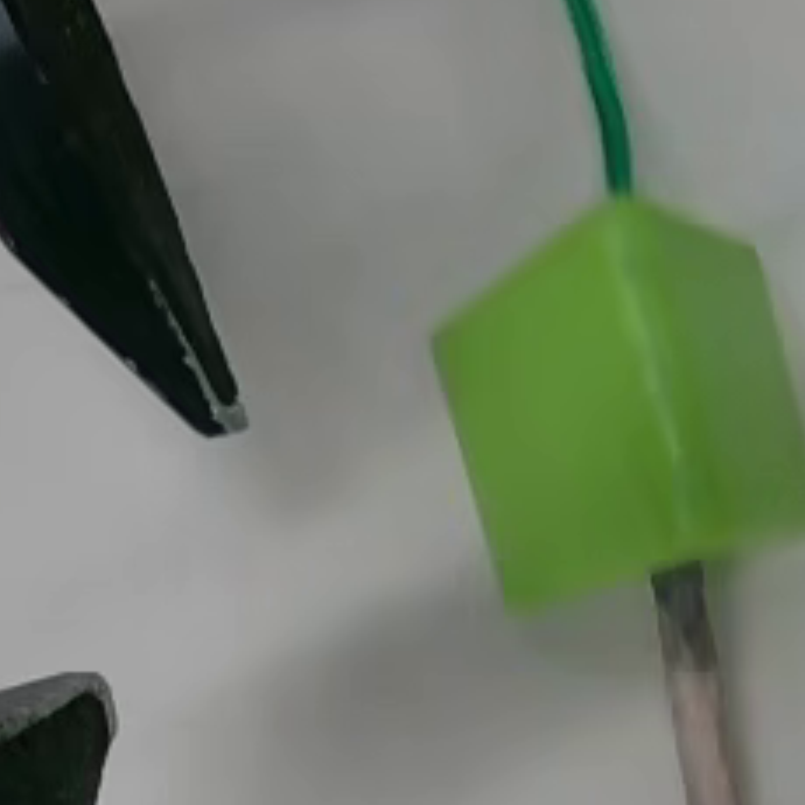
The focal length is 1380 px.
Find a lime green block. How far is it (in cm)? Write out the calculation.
Pixel: (624, 404)
Opposite edges: (574, 225), (667, 566)
Apparent size = sqrt((667 - 574)^2 + (566 - 225)^2) = 353 px
True size: about 3.2 cm
Distance from the camera = focal length * true size / apparent size = 1380 * 3.2 / 353 = 12.5 cm
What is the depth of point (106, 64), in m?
0.111
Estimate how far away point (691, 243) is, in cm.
12.4
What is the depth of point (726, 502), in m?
0.115
